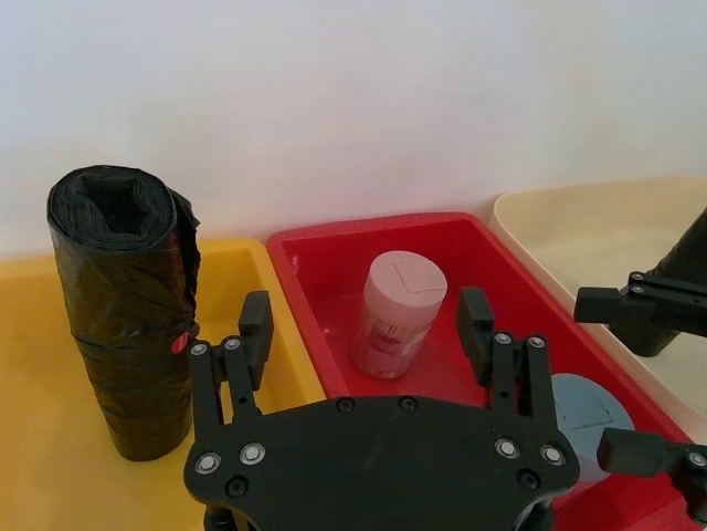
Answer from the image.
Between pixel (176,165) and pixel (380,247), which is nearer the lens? pixel (176,165)
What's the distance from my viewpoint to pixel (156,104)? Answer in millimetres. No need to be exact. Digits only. 215
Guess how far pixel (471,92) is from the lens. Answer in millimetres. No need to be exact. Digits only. 309
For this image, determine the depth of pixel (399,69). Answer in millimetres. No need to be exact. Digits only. 269
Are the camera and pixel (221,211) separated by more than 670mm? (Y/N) N.
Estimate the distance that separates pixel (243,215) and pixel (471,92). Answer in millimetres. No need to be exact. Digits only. 182
